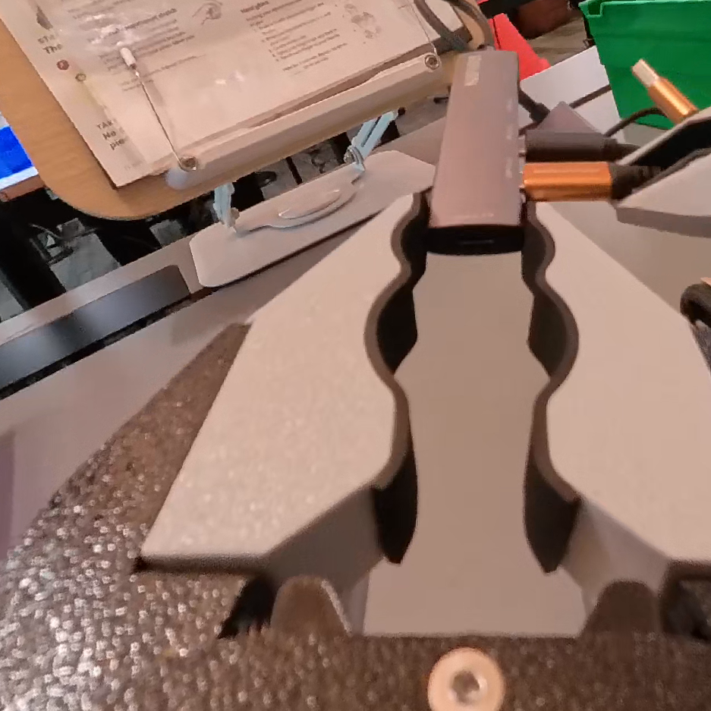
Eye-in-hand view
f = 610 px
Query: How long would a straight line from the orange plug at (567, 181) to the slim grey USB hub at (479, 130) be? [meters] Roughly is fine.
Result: Roughly 0.03 m
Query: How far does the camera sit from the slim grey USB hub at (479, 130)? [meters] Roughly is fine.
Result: Roughly 0.16 m
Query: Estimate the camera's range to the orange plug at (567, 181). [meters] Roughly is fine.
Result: Roughly 0.13 m
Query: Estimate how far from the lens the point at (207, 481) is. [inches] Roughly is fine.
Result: Roughly 3 in
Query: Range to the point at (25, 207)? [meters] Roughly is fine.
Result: Roughly 1.63 m
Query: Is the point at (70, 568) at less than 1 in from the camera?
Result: No
